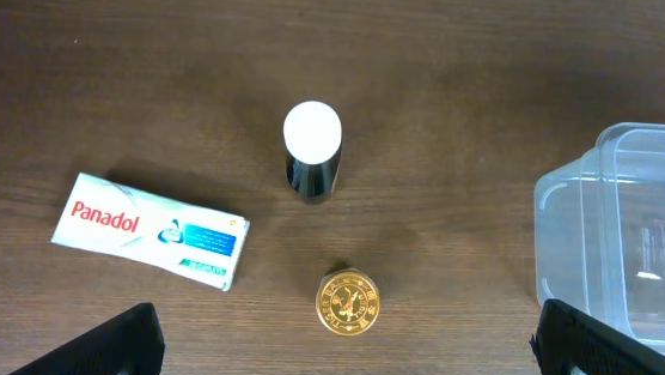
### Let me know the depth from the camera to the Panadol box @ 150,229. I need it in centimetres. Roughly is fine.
27

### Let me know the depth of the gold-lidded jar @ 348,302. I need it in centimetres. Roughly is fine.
24

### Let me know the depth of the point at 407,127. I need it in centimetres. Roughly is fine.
32

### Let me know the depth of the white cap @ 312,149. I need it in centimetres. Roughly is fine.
20

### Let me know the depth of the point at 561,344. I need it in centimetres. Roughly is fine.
8

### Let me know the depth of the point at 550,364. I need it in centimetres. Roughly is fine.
9

